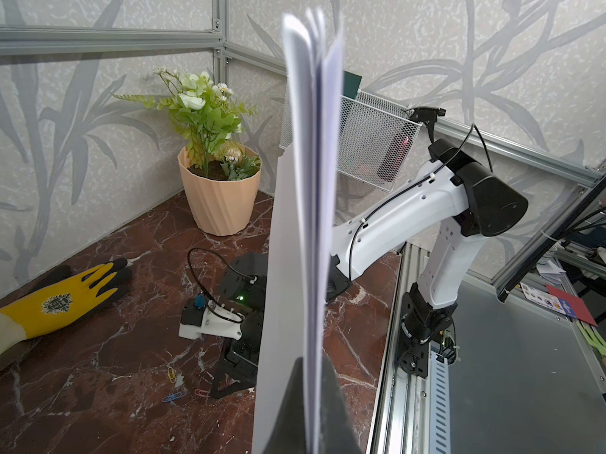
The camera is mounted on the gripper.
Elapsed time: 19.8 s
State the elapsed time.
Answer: The elapsed time is 19.8 s.
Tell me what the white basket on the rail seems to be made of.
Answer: It seems to be made of metal mesh.
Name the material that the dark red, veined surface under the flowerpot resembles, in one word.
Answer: Marble
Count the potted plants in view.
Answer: There is one potted plant.
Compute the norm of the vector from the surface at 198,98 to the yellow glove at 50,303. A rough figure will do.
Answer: 46 centimetres
